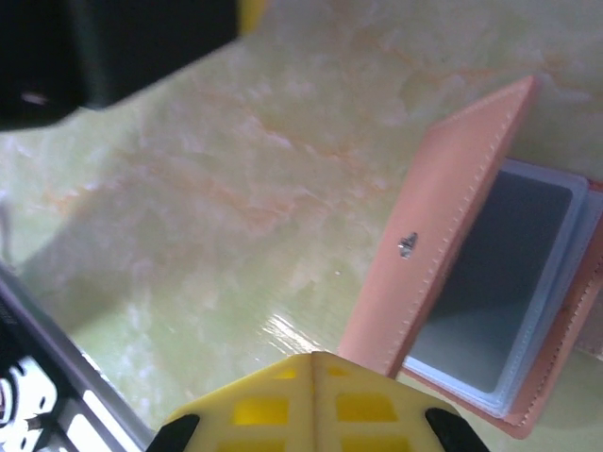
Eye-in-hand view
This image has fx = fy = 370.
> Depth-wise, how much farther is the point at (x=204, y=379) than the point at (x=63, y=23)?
0.145 metres
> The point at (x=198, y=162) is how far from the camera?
0.226 metres
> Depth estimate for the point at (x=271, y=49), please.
0.211 metres
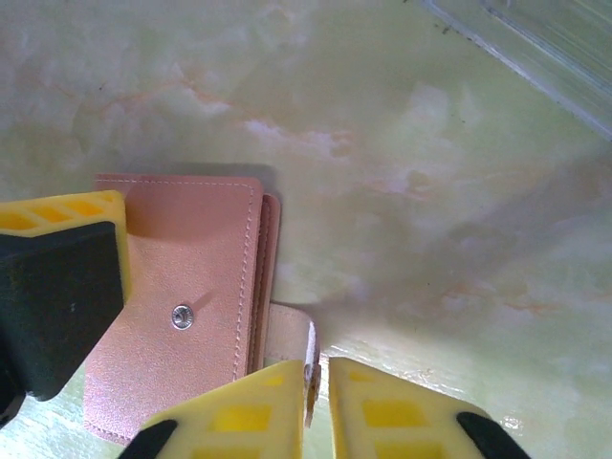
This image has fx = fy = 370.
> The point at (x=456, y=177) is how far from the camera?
0.122 metres
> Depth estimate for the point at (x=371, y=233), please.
0.131 metres
